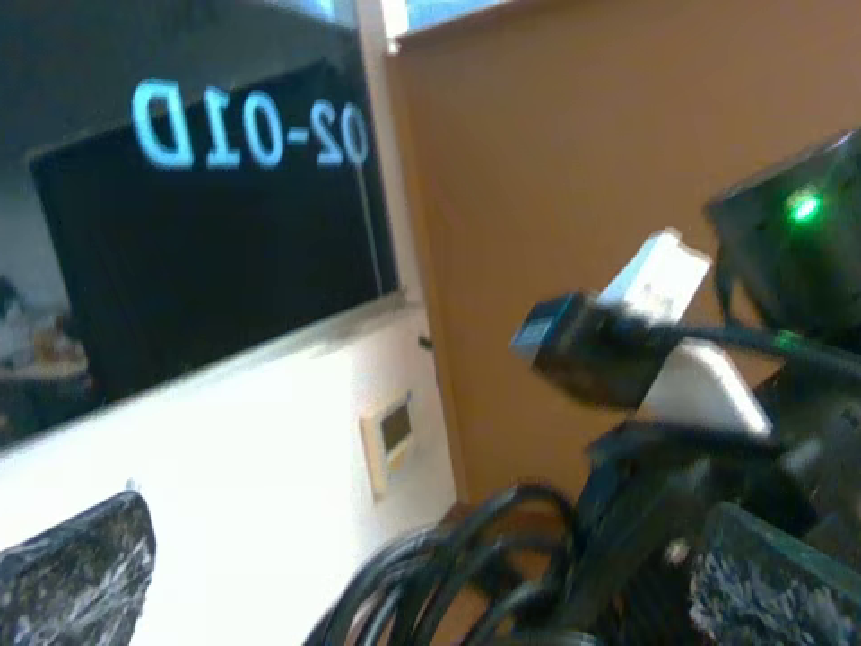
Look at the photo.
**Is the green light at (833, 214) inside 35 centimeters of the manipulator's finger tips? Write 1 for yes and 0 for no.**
1

